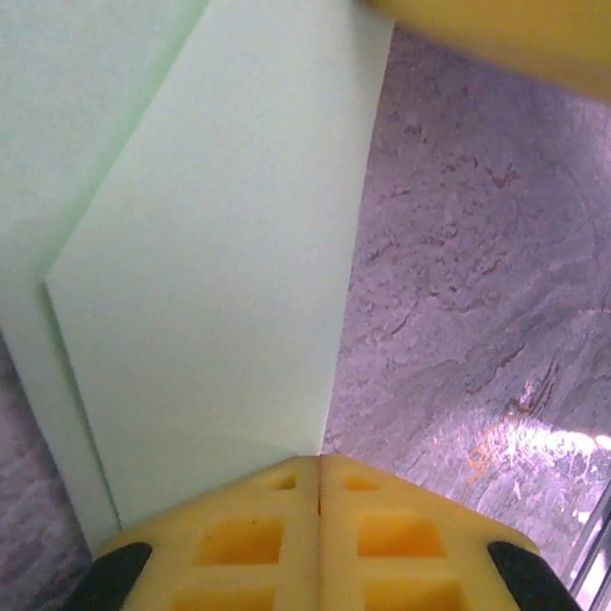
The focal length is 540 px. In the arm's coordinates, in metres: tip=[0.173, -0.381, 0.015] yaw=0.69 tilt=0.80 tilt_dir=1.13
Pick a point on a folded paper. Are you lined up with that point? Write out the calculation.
Folded paper: at (203, 271)
Spot straight below the gripper: (307, 483)
Offset right in the picture ≈ -0.021 m
Offset up in the picture ≈ 0.039 m
Picture right, in the arm's axes = (cos(yaw), sin(yaw)) = (cos(0.69), sin(0.69)) = (0.771, 0.637)
Picture up, in the arm's axes = (-sin(yaw), cos(yaw)) = (-0.637, 0.771)
Move = offset right × picture right + offset up × picture up = -0.021 × (0.771, 0.637) + 0.039 × (-0.637, 0.771) = (-0.041, 0.017) m
New position = tip + move = (0.173, -0.381) + (-0.041, 0.017) = (0.132, -0.364) m
Length of the move = √((-0.041)² + 0.017²) = 0.044 m
Lined up (within 0.02 m)? 0.044 ≥ 0.02, so no
